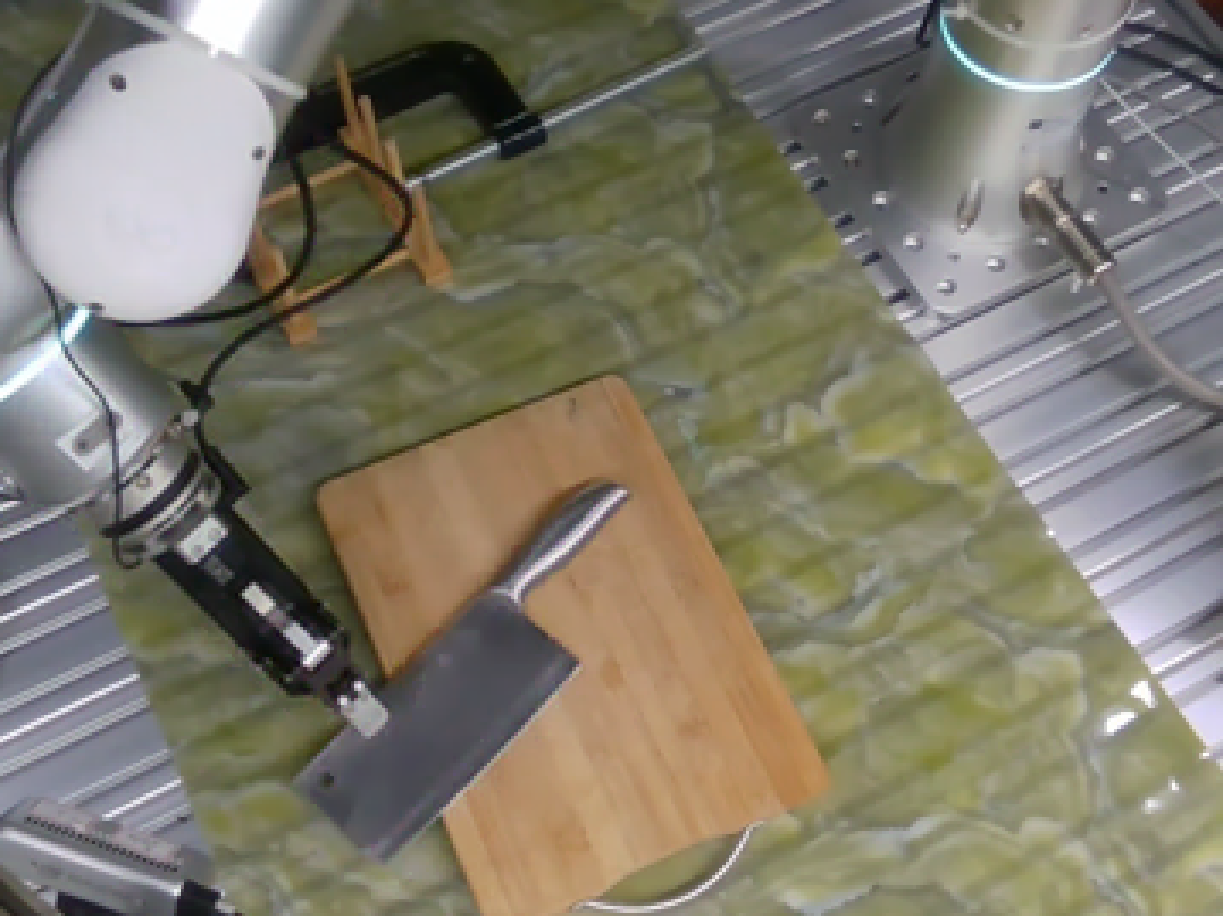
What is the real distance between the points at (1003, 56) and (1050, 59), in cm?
3.1
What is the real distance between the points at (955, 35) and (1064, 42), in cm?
7.8
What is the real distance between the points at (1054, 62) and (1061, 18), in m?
0.042
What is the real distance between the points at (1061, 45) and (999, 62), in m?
0.043
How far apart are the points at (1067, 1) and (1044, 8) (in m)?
0.015
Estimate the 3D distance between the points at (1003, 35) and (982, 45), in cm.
2.0
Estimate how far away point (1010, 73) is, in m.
1.071
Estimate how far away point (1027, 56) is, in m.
1.054
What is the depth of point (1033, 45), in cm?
104.5
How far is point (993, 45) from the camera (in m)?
1.059
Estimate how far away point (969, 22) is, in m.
1.061
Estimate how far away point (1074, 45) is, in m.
1.046
